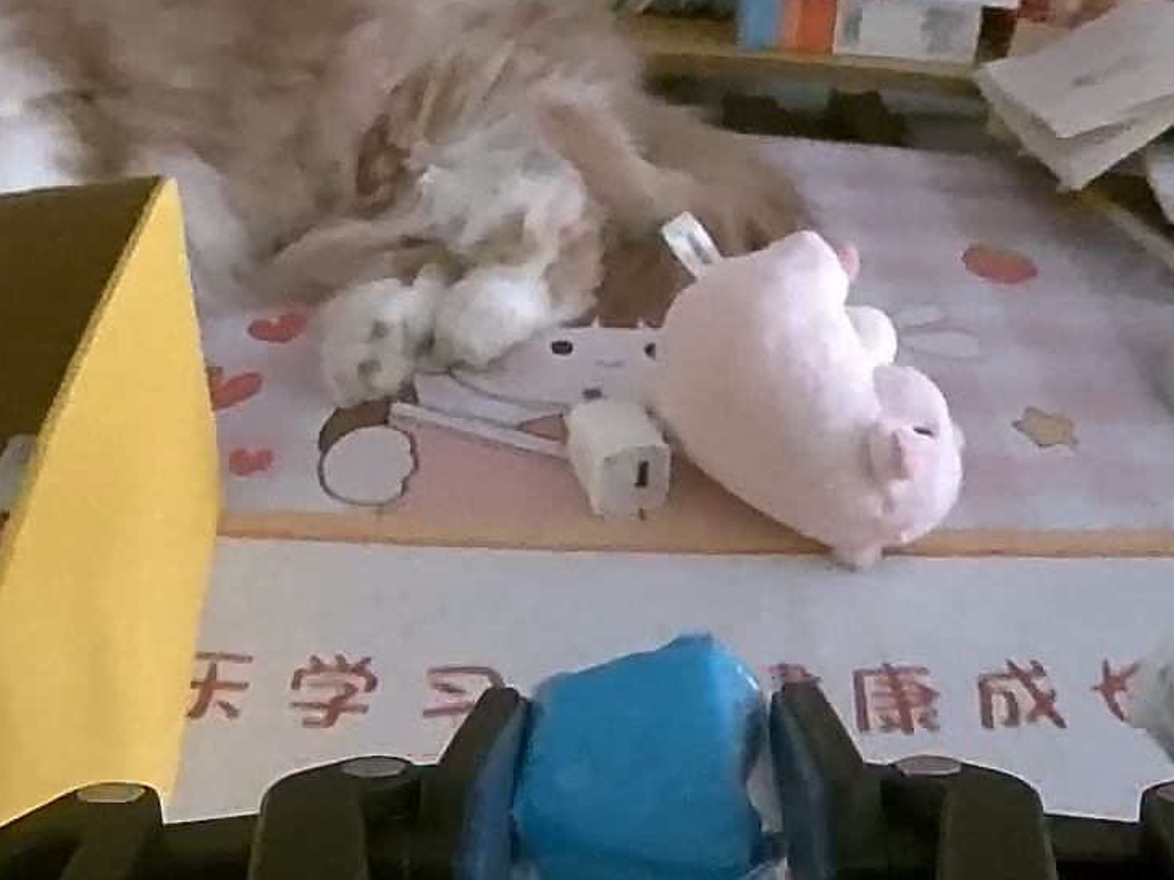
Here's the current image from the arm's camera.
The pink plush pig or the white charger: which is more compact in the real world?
white charger
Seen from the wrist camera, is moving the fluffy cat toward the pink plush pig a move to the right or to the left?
right
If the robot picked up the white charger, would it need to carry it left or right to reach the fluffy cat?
left
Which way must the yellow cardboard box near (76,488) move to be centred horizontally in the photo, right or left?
right
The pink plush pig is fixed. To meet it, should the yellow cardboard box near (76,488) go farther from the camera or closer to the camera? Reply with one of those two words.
farther
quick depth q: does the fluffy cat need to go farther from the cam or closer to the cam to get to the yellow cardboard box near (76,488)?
closer
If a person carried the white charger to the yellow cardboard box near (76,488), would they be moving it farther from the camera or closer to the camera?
closer
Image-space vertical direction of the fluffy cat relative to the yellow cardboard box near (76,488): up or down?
up
